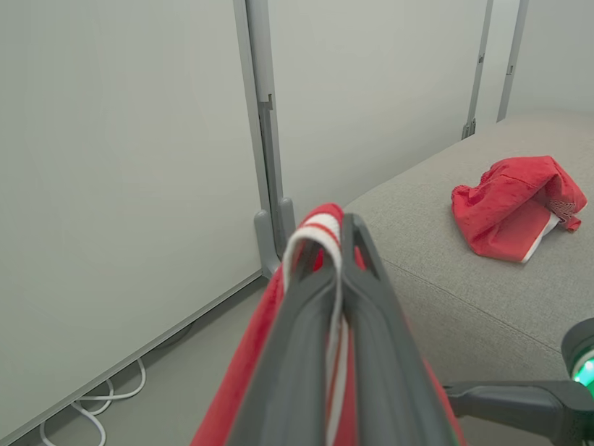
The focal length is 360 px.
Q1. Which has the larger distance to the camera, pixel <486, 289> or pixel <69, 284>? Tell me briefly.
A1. My answer is pixel <69, 284>.

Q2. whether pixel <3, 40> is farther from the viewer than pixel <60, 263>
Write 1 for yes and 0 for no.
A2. 0

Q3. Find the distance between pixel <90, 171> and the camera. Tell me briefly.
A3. Close to 583 mm.

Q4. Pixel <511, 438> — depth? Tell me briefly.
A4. Depth: 411 mm.

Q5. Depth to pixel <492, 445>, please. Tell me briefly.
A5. Looks like 441 mm.

